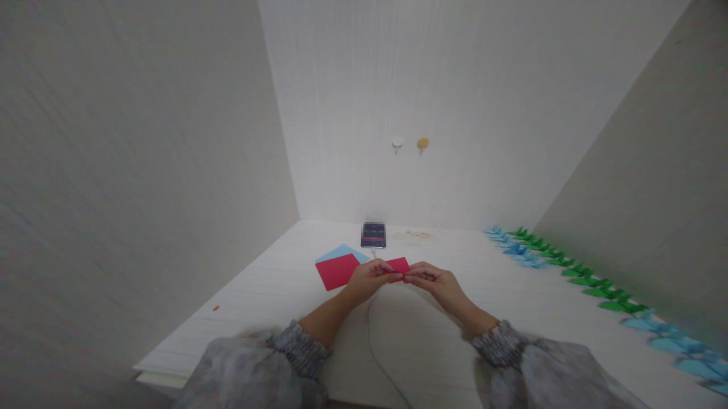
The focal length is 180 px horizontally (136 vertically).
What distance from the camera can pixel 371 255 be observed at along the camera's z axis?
49.1 cm

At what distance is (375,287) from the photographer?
311 millimetres

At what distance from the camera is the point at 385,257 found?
0.49 metres

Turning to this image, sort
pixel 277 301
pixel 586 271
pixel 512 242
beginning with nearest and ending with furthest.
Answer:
1. pixel 277 301
2. pixel 586 271
3. pixel 512 242

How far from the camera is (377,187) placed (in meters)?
0.60

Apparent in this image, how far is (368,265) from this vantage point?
32.7cm

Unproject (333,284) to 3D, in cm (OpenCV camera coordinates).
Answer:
(-6.9, 23.8, 39.1)

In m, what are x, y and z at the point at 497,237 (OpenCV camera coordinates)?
(0.441, 0.153, 0.592)

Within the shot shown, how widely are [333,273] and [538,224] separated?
71.0 centimetres

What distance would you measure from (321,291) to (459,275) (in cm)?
32.3

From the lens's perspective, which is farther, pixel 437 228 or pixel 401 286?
pixel 437 228

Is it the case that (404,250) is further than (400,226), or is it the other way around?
(400,226)

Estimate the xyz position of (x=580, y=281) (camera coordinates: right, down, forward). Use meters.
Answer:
(0.520, 0.250, 0.428)

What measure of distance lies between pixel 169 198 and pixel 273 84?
0.51m

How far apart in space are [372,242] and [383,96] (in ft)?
1.74

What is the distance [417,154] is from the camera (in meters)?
0.52

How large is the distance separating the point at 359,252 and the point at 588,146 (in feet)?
2.32

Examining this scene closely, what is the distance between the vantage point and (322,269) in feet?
1.43

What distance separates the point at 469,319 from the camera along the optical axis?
0.27 meters

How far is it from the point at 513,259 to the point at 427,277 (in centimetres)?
33.1

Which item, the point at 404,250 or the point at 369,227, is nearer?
the point at 404,250

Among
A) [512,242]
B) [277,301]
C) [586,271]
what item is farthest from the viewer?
[512,242]

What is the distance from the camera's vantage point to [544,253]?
1.694 ft
